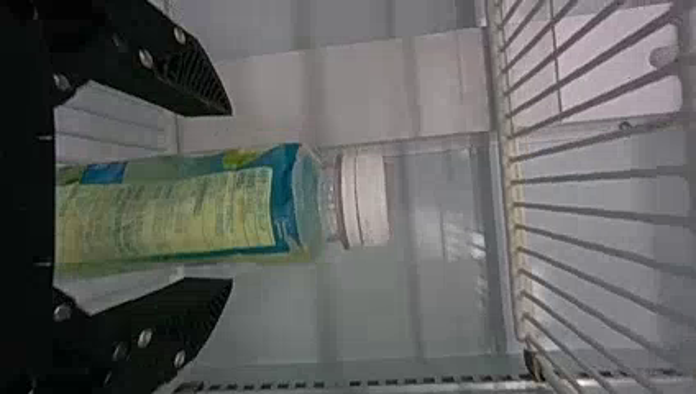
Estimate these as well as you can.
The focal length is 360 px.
closer one (pixel (376, 227), pixel (335, 138)) ... Pixel (376, 227).
relative depth pixel (330, 107) wrt pixel (158, 376) ... 6.9 inches.
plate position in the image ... No plate visible.
camera depth of the bottle at pixel (173, 210) ... 5.4 inches.
